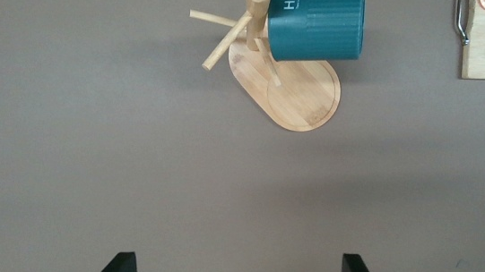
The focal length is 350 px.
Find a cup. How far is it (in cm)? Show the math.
Location: (316, 23)
Edge pixels: (267, 24), (364, 23)
Size in the image = √((364 - 267)² + (24 - 23)²) = 97 px
Actual size ≈ 9.9 cm
Depth = focal length · actual size / size in the image = 350 · 9.9 / 97 = 35.7 cm
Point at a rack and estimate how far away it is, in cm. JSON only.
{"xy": [298, 99], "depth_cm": 61.0}
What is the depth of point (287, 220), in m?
0.641
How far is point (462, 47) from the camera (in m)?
0.619
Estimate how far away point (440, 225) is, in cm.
65.4
